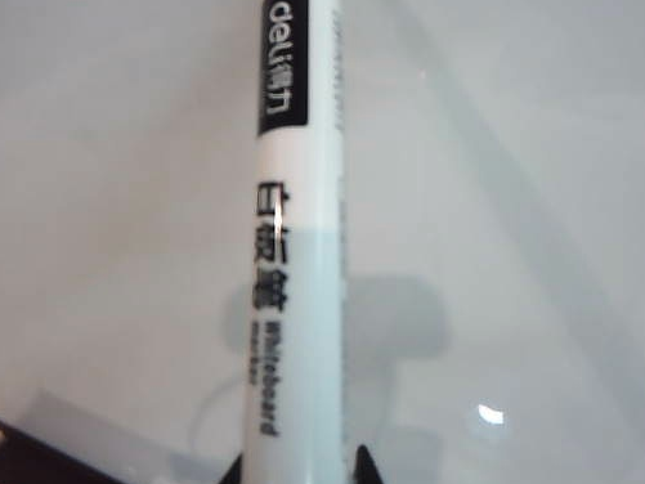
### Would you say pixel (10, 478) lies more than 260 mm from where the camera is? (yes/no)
Yes

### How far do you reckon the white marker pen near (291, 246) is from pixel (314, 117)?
They're about 22 mm apart.

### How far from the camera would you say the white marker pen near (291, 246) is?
Close to 88 mm.

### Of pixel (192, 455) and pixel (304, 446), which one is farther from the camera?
Pixel (192, 455) is more distant.

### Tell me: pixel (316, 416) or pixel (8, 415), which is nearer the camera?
Pixel (316, 416), I think.

